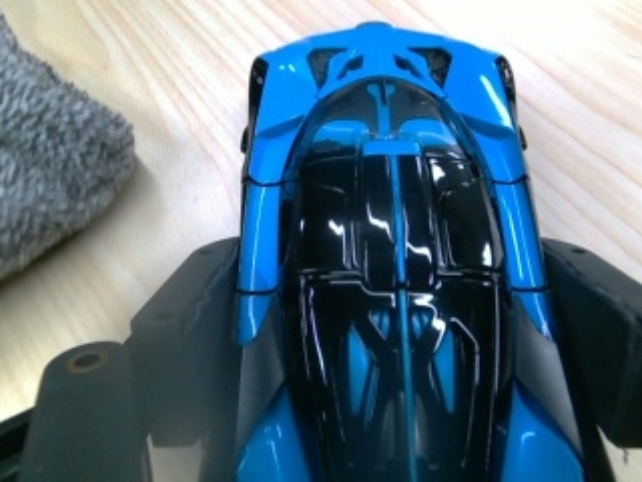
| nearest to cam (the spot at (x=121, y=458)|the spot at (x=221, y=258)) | the spot at (x=121, y=458) |
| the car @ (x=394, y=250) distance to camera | 72 millimeters |
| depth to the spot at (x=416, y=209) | 74 millimeters |
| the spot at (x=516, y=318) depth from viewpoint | 71 millimeters |
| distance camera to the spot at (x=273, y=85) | 93 millimeters |
